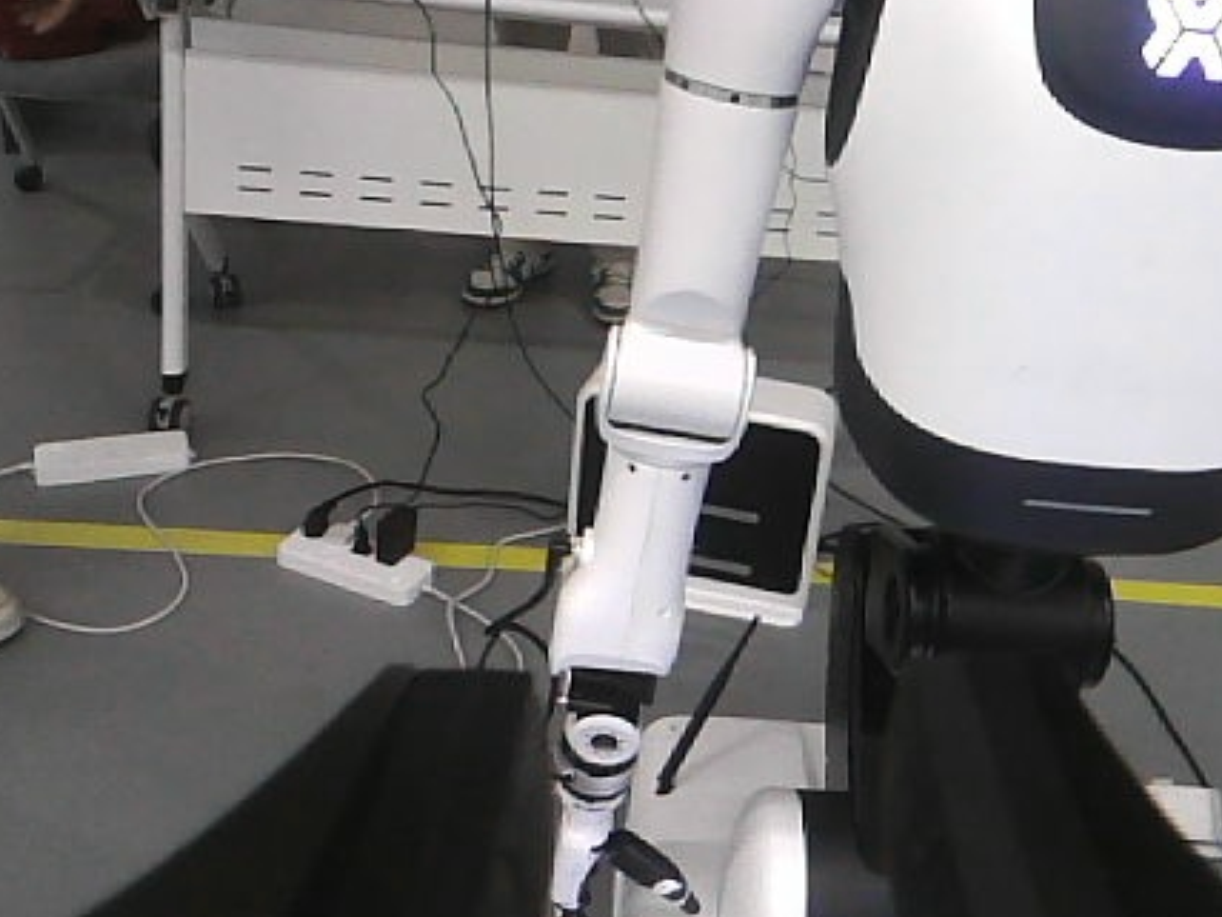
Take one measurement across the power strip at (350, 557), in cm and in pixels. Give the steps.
Physical size ≈ 21.5 cm
Edges: (288, 537), (426, 583)
Size in the image = √((426 − 288)² + (583 − 537)²) = 145 px
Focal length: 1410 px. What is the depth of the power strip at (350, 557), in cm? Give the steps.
Distance = focal length × physical size ÷ size in the image = 1410 × 21.5 ÷ 145 = 209.1 cm
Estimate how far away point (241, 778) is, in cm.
164.8
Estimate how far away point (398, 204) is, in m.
2.313
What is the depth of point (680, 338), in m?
0.870
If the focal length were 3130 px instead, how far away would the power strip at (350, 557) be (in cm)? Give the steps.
Distance = focal length × physical size ÷ size in the image = 3130 × 21.5 ÷ 145 = 464.1 cm
